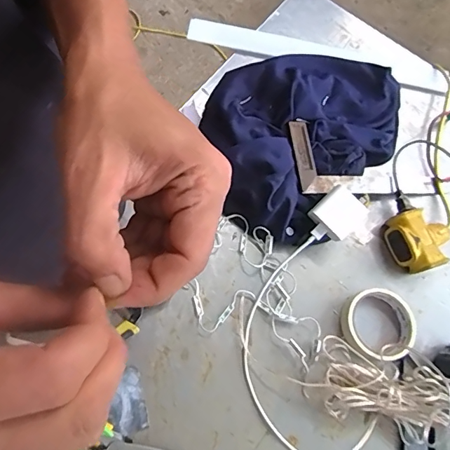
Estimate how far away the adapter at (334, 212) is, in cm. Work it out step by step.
Edge pixels: (359, 200), (326, 235)
True size ≈ 6.5 cm
Apparent size = √((359 − 326)² + (235 − 200)²) = 48 px
Focal length ≈ 440 px
Distance = focal length × true size ÷ apparent size = 440 × 6.5 ÷ 48 = 59.6 cm
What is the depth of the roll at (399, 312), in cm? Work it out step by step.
Edge pixels: (340, 324), (416, 324)
True size ≈ 10.0 cm
Apparent size = 416 − 340 = 76 px
Distance = focal length × true size ÷ apparent size = 440 × 10.0 ÷ 76 = 57.9 cm
